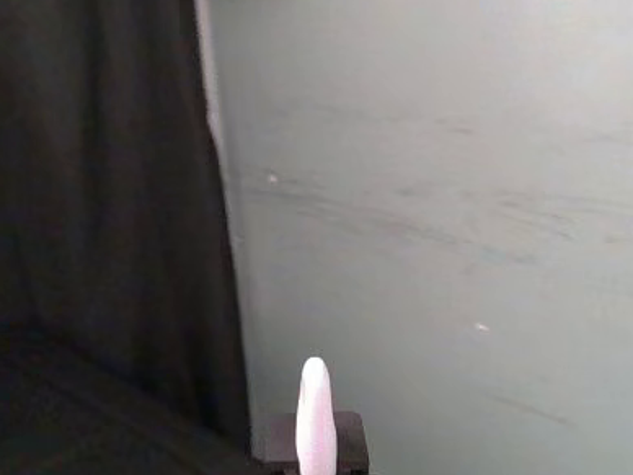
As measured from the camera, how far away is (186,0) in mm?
886

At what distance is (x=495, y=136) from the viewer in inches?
27.81

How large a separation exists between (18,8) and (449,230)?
2.032 feet

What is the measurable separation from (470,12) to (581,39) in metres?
0.12

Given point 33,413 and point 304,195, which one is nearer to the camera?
point 33,413

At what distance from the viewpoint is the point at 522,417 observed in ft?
2.64

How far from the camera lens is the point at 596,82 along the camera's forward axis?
2.055 ft

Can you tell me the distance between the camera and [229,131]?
96.4cm

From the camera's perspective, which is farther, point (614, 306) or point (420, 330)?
point (420, 330)

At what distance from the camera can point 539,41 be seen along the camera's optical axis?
2.111 feet

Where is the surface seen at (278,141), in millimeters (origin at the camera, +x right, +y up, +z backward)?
(-55, 138, -906)

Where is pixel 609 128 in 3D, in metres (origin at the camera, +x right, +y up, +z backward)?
(0.282, 0.107, -0.634)

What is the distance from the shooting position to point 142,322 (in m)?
1.03

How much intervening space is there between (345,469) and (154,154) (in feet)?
2.77

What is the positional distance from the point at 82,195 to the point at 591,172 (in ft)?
2.20

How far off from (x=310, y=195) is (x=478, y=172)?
10.01 inches

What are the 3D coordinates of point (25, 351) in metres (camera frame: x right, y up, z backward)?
(-0.401, -0.157, -0.867)

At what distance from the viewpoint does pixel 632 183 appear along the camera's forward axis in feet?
2.10

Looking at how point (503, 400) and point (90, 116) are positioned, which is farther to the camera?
point (90, 116)

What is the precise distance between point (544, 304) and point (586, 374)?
0.286 feet

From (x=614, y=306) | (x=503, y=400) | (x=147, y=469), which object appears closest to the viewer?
(x=147, y=469)

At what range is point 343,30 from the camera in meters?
0.78

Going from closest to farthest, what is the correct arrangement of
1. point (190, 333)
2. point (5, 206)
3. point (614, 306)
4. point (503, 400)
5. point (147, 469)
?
point (147, 469) < point (614, 306) < point (503, 400) < point (5, 206) < point (190, 333)
